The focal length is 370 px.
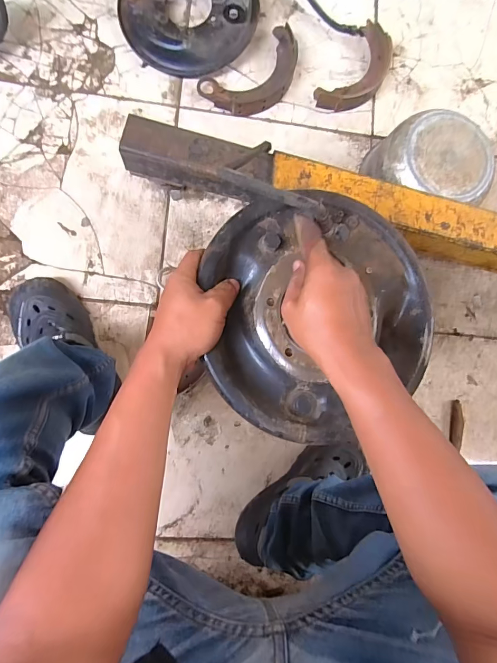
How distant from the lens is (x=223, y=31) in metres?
0.712

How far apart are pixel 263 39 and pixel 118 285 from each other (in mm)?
572

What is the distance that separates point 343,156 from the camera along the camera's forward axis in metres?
0.768

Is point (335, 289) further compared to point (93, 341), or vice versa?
point (93, 341)

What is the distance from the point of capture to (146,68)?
0.724m

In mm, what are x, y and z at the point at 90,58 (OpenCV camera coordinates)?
(-306, -528, 720)

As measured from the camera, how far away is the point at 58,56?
712mm

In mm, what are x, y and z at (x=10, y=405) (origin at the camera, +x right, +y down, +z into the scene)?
(-234, 73, 367)

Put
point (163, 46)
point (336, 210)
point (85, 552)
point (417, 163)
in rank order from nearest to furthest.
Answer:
point (85, 552) → point (336, 210) → point (417, 163) → point (163, 46)

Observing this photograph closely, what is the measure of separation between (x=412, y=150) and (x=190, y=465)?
2.213ft

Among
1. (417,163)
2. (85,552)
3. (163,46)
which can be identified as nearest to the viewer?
(85,552)

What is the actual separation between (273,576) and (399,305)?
20.98 inches

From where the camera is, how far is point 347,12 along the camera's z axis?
0.784 meters

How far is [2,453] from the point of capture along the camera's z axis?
0.994 feet

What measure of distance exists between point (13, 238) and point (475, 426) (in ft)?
3.120

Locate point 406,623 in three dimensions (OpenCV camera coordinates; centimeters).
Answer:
(13.5, 25.0, 31.8)

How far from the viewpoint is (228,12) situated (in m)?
0.688

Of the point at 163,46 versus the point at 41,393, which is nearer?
the point at 41,393

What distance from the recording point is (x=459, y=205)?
1.976 feet

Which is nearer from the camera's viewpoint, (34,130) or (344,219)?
(344,219)

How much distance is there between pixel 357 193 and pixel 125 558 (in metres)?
0.557

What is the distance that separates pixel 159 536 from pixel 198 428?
194 mm

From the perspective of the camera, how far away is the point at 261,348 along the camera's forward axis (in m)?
0.396
